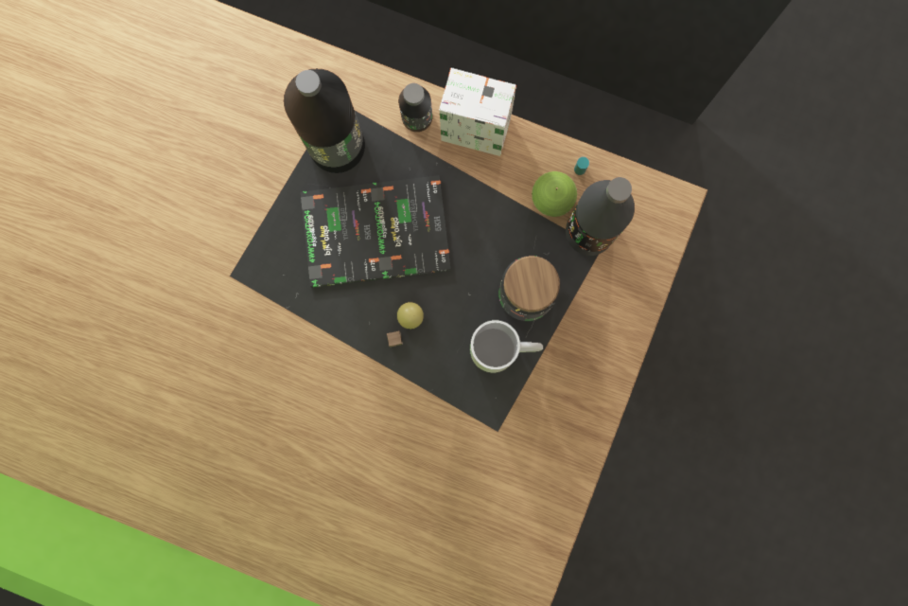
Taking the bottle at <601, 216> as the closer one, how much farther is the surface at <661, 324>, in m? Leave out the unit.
0.84
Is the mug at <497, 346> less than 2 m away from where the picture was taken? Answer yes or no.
Yes.
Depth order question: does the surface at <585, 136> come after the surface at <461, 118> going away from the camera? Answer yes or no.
Yes.
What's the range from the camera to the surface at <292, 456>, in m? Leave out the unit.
1.56
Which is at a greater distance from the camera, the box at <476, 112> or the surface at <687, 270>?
surface at <687, 270>
